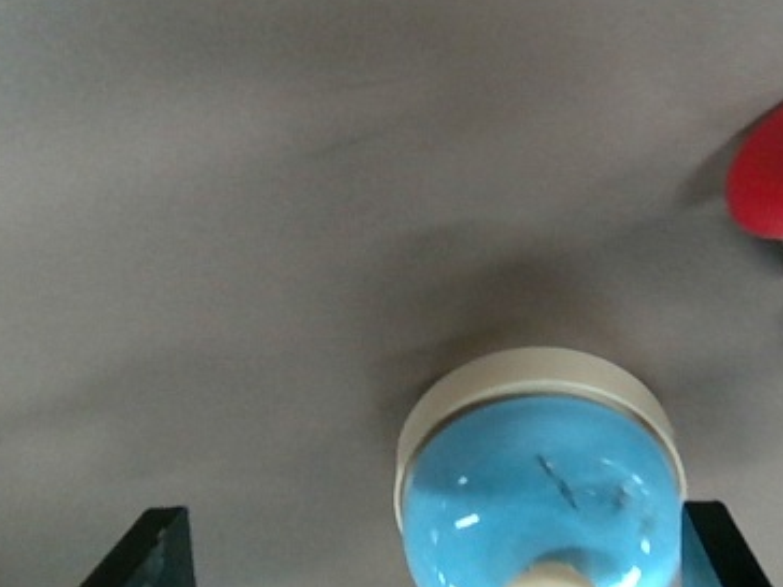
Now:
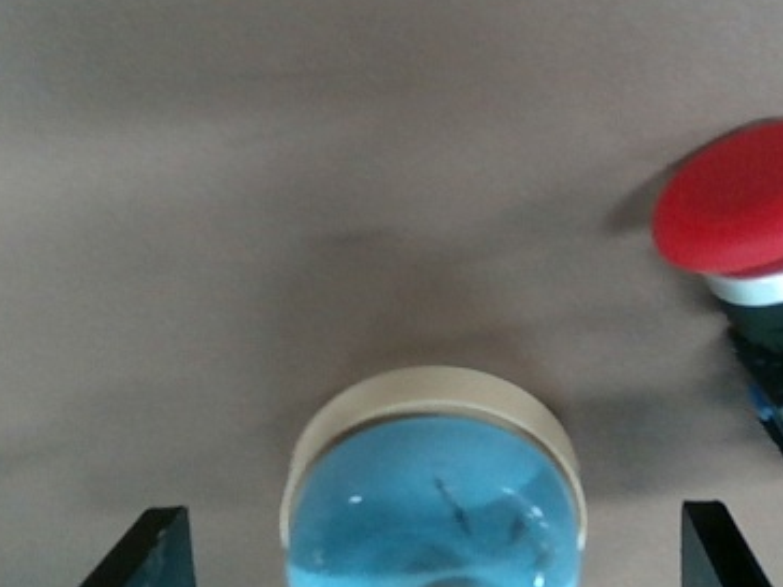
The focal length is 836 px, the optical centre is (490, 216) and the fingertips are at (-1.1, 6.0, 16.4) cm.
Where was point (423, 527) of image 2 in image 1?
[530, 503]
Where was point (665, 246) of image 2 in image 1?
[741, 214]
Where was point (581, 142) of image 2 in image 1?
[648, 118]
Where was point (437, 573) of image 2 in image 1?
[547, 544]
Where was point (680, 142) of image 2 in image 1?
[748, 108]
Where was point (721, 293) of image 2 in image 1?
out of view
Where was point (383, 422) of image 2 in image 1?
[482, 406]
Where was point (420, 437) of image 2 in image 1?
[518, 418]
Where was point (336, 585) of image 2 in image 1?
[453, 561]
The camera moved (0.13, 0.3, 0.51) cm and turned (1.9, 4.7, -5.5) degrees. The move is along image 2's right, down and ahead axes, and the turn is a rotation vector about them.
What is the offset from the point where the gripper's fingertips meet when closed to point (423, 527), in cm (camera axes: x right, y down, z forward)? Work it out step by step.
In image 1: (530, 503)
Lens distortion: small
Corrected for the turn = (530, 503) rotated by (-1.9, -4.7, 5.5) degrees = (432, 534)
Shift in x = 432 − 423 = 9 px, too small to triangulate
Depth ≈ 15.1 cm
Right of the camera = (x − centre x) × depth / focal length = (423 − 490) × 15.1 / 836 = -1.2 cm
Down from the camera = (y − centre y) × depth / focal length = (527 − 216) × 15.1 / 836 = 5.6 cm
From the fingertips = (right, down, depth) − fingertips = (-1.2, 5.6, 15.1) − (-1.1, 6.0, 16.4) = (-0.1, -0.4, -1.3) cm
Is that point where the fingertips would close? yes
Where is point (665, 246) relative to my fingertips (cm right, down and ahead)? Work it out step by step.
In image 1: (741, 214)
Lens distortion: small
Corrected for the turn = (741, 214) rotated by (-1.9, -4.7, 5.5) degrees = (666, 262)
Shift in y = 262 − 246 = 16 px
Pixels from centre = 262 − 216 = 46 px
Depth = (focal length × move down − pixels from centre × move ahead) / shift = (836 × 0.3 − 46 × 0.51) / 16 = (250.8 − 23.46) / 16 = 227.34 / 16 = 14.2 cm
Right of the camera = (x − centre x) × depth / focal length = (665 − 490) × 14.2 / 836 = 3.0 cm
Down from the camera = (y − centre y) × depth / focal length = (246 − 216) × 14.2 / 836 = 0.5 cm
From the fingertips = (right, down, depth) − fingertips = (3.0, 0.5, 14.2) − (-1.1, 6.0, 16.4) = (4.1, -5.5, -2.2) cm
Is that point where the fingertips would close? no
